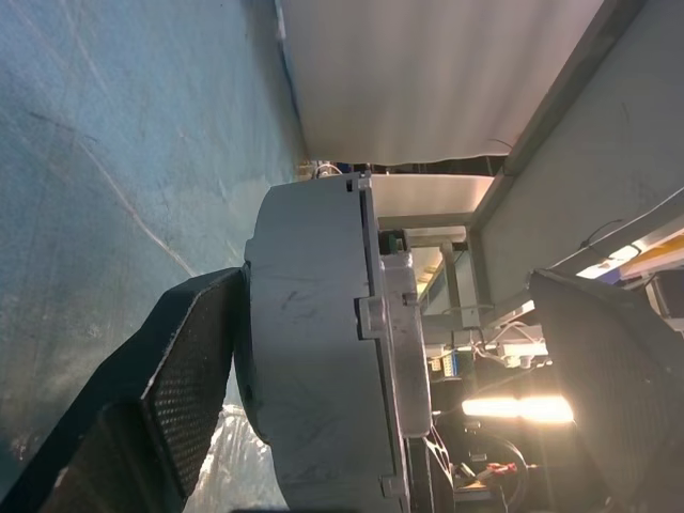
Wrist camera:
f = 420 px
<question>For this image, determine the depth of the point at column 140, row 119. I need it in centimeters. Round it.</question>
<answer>17 centimeters</answer>
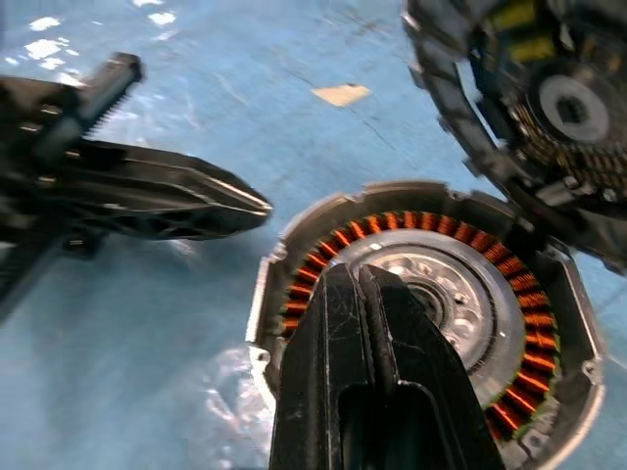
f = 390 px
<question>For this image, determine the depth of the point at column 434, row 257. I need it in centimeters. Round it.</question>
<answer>12 centimeters</answer>
